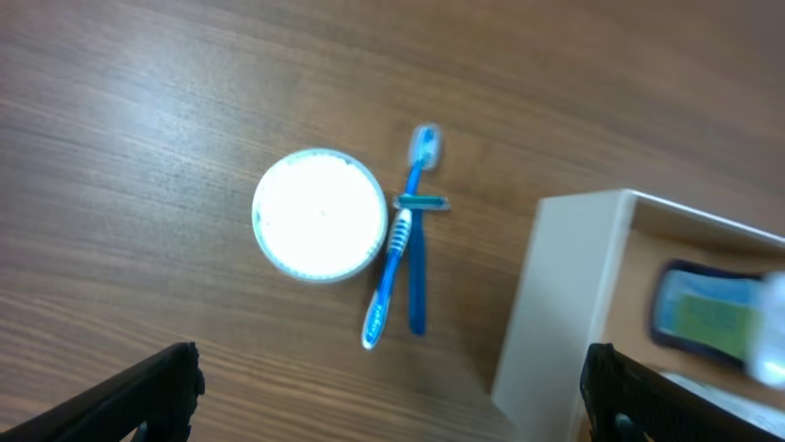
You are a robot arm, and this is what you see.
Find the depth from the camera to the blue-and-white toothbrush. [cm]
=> 31.5 centimetres.
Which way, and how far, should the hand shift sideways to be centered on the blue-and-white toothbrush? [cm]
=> Probably 2.5 centimetres to the right.
